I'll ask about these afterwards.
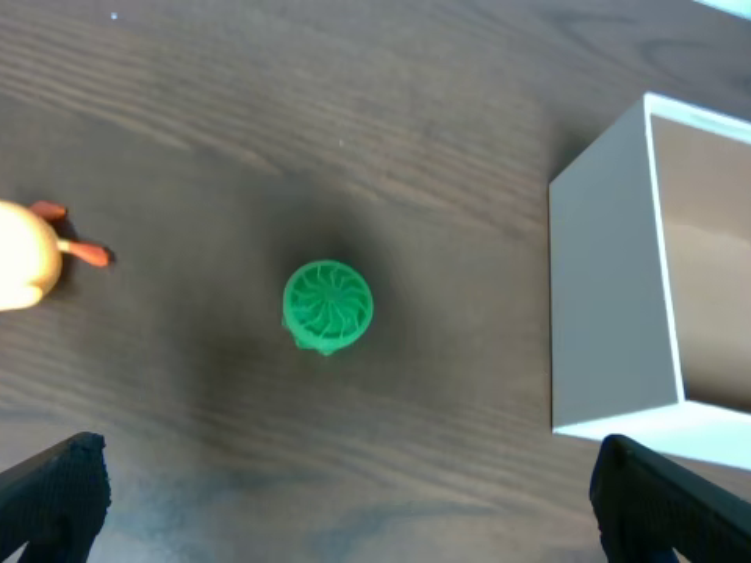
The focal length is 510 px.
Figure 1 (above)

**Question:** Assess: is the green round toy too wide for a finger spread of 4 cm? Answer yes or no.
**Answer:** yes

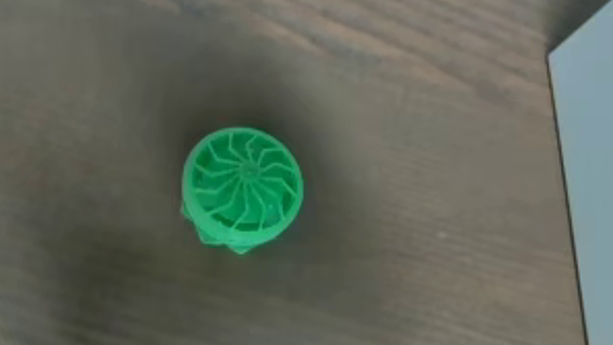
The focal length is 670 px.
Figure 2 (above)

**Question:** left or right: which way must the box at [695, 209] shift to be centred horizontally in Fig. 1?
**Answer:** left

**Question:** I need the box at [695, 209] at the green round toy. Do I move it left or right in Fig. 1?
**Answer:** left

